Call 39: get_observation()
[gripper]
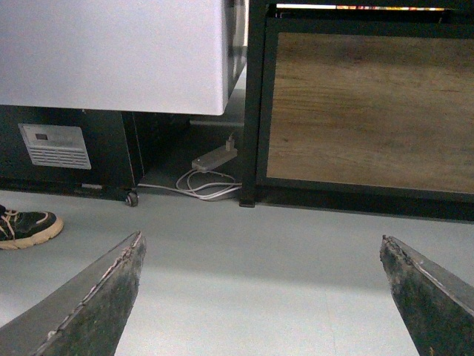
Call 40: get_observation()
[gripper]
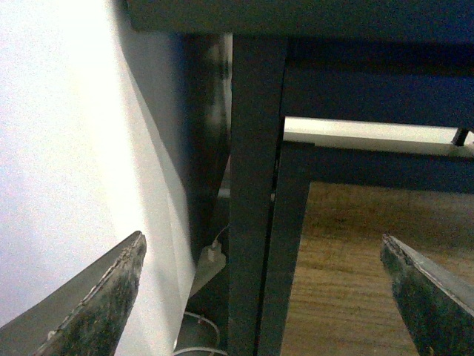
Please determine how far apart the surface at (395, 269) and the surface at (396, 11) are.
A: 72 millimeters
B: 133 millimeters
B: 133 millimeters
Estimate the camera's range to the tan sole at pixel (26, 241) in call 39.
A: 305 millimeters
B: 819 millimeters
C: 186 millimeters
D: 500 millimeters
B: 819 millimeters
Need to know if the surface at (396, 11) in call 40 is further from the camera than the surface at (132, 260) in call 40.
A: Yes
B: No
A: Yes
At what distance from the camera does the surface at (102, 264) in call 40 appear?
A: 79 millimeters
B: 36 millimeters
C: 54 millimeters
A: 79 millimeters
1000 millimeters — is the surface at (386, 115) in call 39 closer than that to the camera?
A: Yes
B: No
A: Yes
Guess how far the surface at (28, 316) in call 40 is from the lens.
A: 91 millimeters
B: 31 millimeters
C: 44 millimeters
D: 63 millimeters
D: 63 millimeters
